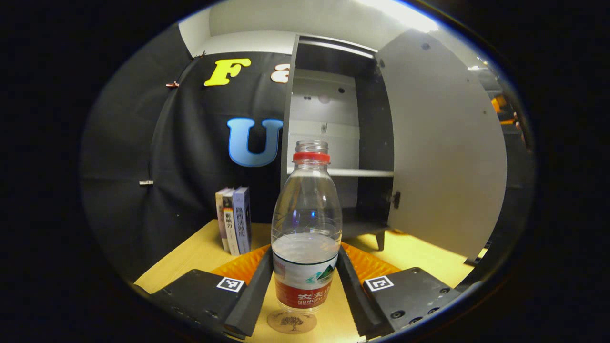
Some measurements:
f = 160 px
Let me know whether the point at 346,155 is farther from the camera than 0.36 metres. Yes.
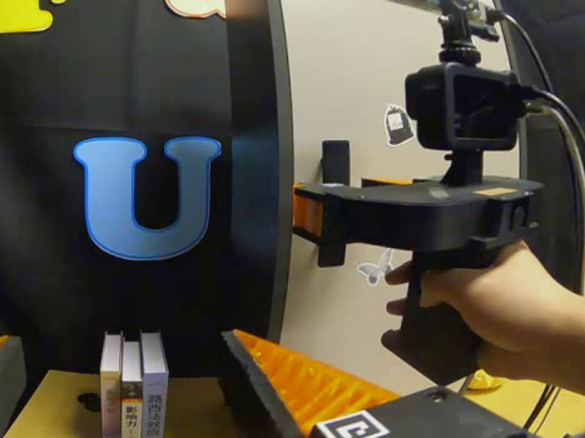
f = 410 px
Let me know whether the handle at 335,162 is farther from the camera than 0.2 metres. Yes.
